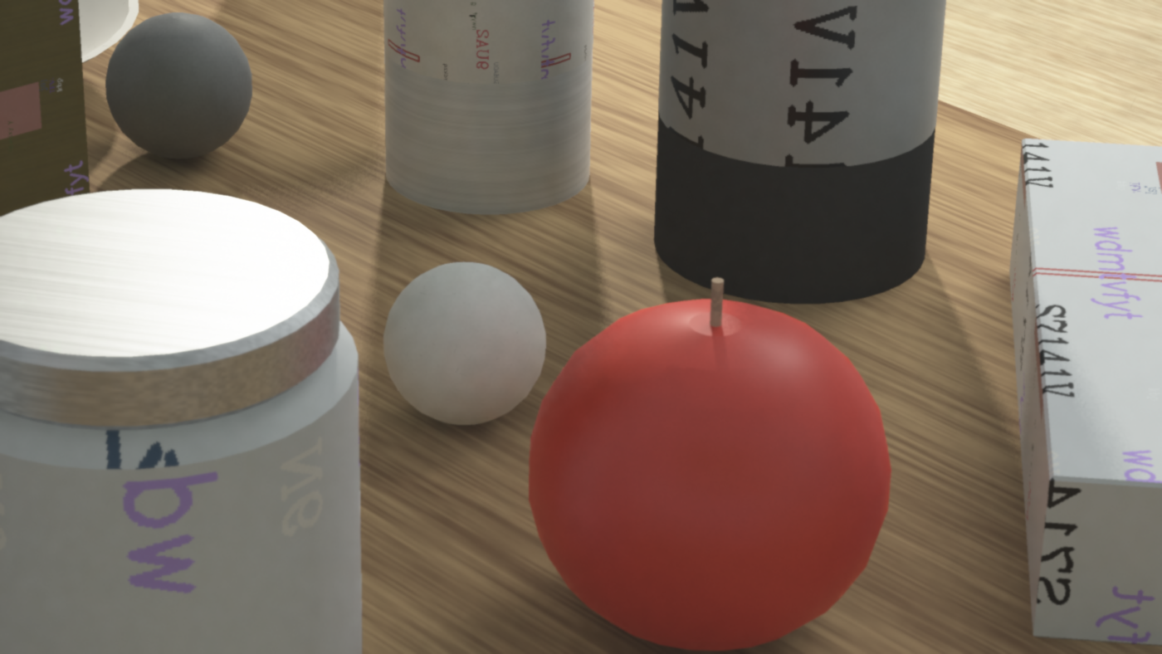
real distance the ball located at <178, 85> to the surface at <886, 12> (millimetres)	211
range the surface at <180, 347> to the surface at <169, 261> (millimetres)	36
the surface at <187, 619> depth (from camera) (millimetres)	538
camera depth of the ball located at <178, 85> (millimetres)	836
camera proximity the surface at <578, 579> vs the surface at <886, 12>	surface at <578, 579>
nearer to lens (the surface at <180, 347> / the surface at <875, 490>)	surface at <180, 347>
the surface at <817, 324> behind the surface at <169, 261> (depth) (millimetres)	221
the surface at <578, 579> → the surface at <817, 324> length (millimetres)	181
